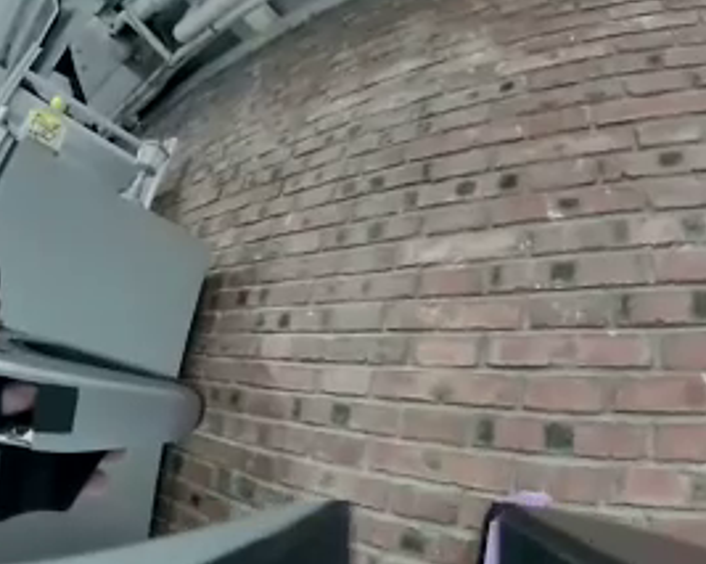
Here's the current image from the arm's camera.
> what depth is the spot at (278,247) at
about 94.9 cm
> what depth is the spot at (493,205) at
about 65.1 cm
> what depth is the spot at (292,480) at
about 68.5 cm
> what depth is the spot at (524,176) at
about 63.5 cm
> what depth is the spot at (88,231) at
about 76.1 cm
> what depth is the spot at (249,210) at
about 109.0 cm
